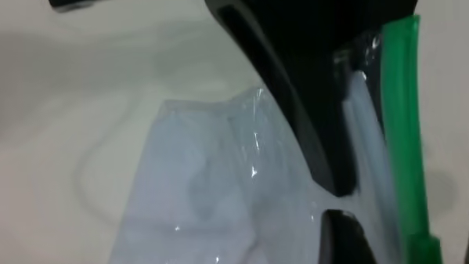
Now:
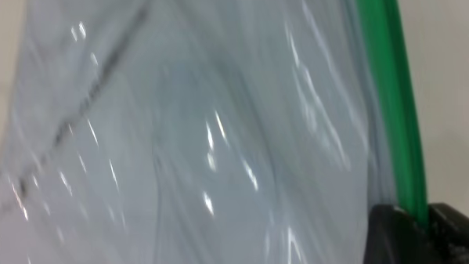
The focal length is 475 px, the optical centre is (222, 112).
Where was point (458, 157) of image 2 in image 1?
out of view
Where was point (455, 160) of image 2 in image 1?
out of view
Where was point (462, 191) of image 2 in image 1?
out of view
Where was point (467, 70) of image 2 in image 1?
out of view
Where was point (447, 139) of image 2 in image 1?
out of view
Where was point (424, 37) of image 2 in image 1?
out of view
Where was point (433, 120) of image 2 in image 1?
out of view
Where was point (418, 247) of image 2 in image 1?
on the gripper
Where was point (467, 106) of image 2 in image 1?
out of view
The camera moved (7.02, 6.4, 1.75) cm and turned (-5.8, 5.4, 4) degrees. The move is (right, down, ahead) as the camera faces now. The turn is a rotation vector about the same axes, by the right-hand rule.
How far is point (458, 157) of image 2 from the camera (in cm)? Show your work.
Match in image 1: out of view, so can't triangulate
Depth ≈ 22.8 cm
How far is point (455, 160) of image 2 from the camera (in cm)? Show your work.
Match in image 1: out of view, so can't triangulate
Depth ≈ 22.7 cm
